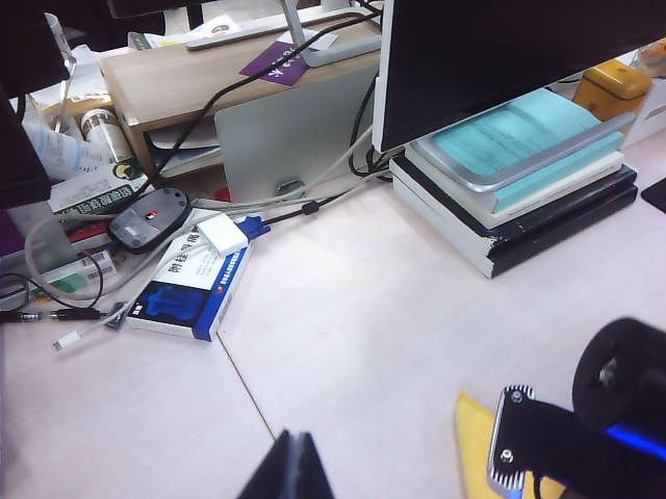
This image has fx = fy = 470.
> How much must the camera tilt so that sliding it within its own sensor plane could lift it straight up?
47 deg
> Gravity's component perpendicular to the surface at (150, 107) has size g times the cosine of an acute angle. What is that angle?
0 deg
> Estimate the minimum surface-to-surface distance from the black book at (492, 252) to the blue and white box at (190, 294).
23.5 centimetres
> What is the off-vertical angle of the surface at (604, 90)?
1 deg
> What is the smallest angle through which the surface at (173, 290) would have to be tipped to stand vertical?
90 deg
